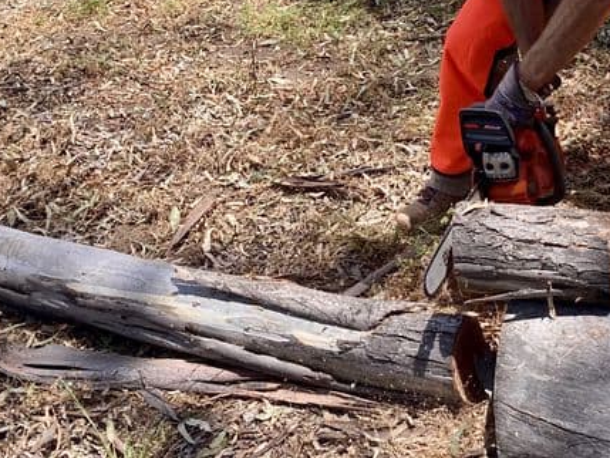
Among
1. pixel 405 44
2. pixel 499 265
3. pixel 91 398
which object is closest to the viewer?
pixel 499 265

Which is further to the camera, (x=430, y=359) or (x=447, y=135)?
(x=447, y=135)

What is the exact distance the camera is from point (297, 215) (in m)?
3.78

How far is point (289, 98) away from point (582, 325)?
89.4 inches

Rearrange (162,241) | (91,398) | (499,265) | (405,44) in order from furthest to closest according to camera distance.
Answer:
1. (405,44)
2. (162,241)
3. (91,398)
4. (499,265)

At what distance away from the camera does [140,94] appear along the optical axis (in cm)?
465

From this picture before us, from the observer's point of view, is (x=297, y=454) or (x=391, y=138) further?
(x=391, y=138)

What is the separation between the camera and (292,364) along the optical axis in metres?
2.96

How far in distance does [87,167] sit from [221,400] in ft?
5.16

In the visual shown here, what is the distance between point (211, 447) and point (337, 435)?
37 centimetres

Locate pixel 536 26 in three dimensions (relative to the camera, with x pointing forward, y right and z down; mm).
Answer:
(3029, 737, -644)

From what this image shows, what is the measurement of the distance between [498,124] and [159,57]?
8.30ft

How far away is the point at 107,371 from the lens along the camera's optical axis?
3189mm

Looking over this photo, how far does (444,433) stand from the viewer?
2.73 m

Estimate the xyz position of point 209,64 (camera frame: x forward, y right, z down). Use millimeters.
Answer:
(4737, -457, -794)

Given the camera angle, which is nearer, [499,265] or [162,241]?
[499,265]

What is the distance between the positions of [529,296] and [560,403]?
11.4 inches

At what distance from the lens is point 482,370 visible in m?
2.80

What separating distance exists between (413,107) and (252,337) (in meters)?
1.61

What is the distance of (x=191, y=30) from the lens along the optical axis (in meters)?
5.04

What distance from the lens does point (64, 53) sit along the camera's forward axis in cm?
505

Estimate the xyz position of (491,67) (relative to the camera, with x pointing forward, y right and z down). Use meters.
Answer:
(3.22, 0.62, -0.54)

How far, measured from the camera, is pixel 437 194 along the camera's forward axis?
137 inches
